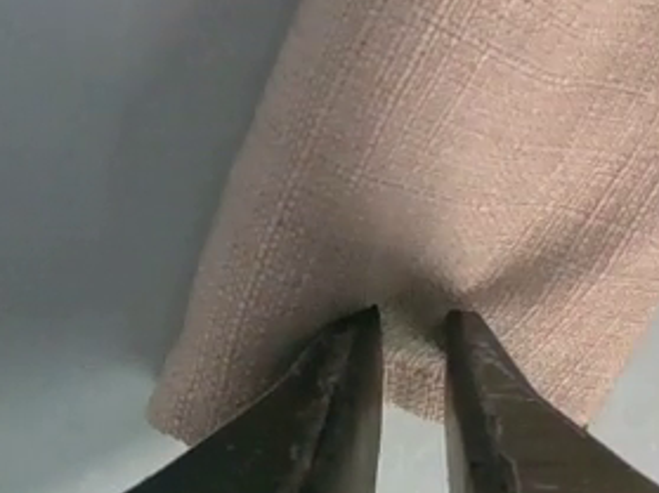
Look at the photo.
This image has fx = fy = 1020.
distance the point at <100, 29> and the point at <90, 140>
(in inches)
0.5 in
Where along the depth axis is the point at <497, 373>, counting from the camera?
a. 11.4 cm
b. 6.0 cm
a. 11.4 cm
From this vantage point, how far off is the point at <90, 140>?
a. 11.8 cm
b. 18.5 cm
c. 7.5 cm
a. 11.8 cm
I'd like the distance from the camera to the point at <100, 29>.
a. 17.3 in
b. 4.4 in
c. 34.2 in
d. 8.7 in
b. 4.4 in
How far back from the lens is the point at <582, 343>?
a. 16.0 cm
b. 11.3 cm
a. 16.0 cm
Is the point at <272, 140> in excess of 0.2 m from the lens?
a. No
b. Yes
a. No
